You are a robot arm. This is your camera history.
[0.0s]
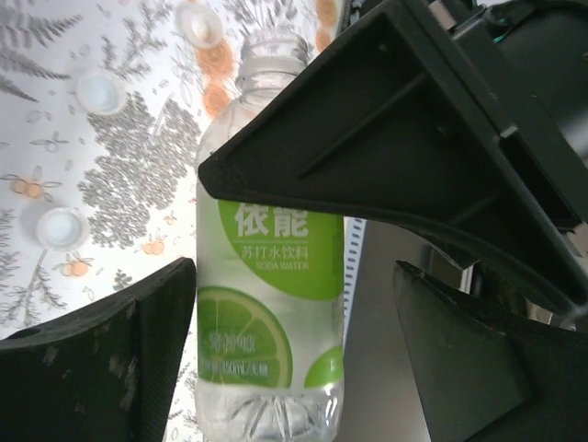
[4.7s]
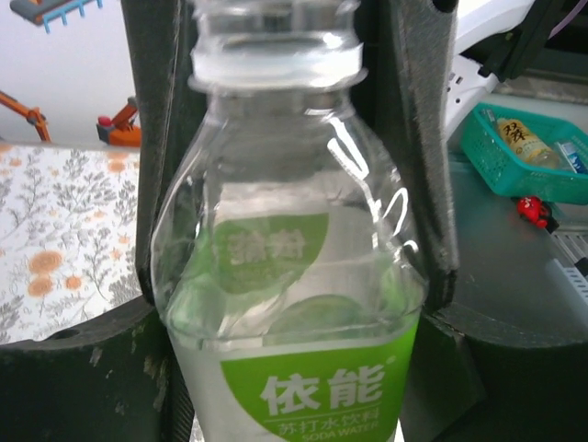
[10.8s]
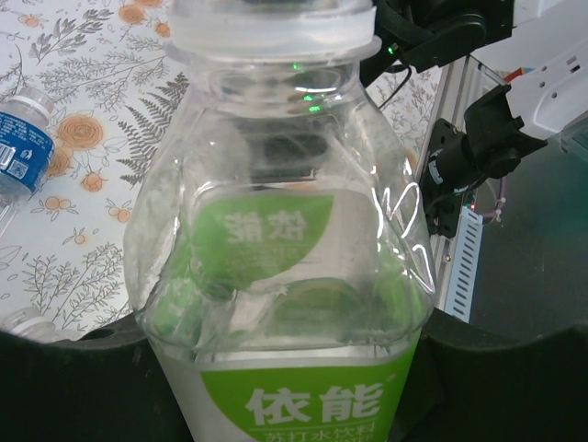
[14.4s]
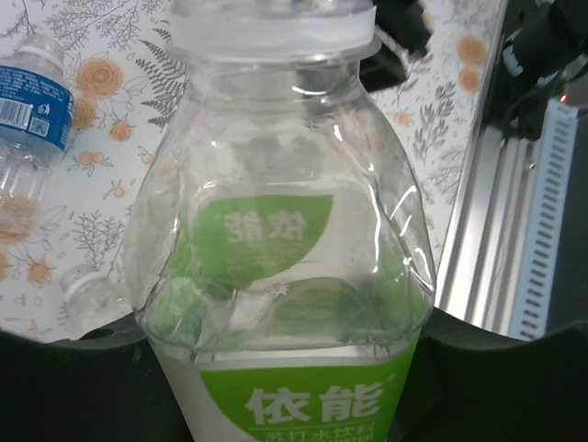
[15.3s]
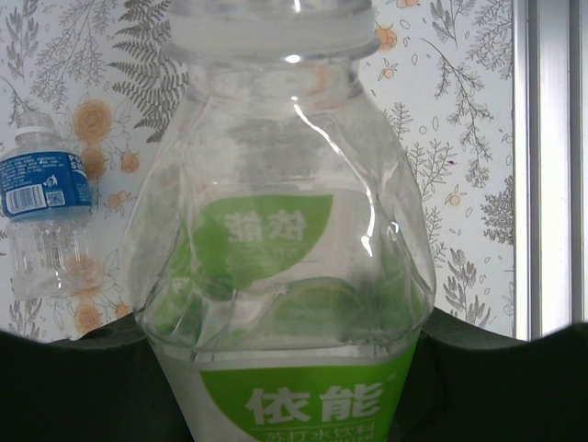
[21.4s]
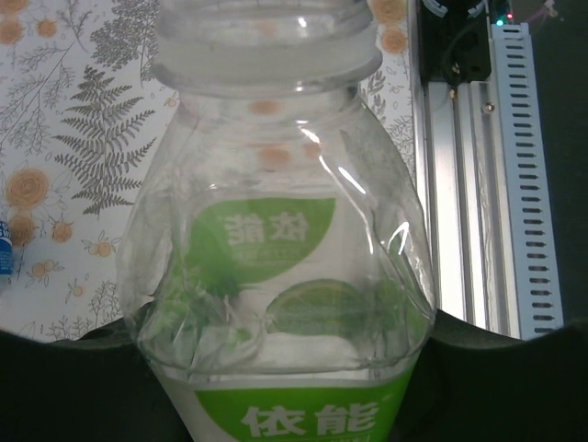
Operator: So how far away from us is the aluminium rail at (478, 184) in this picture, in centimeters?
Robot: 34.7 cm
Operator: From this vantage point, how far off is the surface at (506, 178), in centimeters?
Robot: 34.9 cm
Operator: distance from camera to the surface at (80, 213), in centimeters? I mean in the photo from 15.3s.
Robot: 34.4 cm
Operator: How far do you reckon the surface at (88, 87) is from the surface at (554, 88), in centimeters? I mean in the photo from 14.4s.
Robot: 51.8 cm
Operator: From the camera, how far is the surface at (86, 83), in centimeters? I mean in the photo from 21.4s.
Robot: 36.3 cm
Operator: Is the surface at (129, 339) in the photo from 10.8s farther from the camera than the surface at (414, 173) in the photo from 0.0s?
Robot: no
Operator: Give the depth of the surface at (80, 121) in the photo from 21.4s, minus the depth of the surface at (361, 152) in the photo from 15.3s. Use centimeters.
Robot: 5.3 cm
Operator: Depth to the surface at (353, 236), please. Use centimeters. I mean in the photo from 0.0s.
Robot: 49.3 cm
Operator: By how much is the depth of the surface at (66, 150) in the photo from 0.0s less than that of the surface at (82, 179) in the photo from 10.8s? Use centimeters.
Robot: 9.6 cm
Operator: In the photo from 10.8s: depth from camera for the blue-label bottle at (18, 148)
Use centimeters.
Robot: 28.1 cm
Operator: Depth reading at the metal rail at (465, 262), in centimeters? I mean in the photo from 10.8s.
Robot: 49.4 cm
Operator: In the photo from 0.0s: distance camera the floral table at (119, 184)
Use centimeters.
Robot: 27.5 cm
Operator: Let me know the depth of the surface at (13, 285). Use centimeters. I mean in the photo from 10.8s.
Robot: 29.5 cm
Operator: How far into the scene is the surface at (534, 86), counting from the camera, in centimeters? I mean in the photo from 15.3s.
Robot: 28.2 cm
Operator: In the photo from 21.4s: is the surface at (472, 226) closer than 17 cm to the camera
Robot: no
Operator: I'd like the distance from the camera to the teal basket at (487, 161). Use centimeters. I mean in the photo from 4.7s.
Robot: 80.8 cm
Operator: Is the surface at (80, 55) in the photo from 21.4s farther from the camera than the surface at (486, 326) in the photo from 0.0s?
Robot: yes
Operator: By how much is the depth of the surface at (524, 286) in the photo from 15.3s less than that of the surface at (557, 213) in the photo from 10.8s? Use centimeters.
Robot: 33.6 cm
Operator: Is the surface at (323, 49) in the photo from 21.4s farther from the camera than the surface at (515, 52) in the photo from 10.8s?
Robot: no
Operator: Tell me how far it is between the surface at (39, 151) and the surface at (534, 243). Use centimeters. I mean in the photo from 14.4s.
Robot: 49.7 cm
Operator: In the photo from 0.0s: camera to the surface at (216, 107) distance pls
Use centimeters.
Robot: 33.0 cm
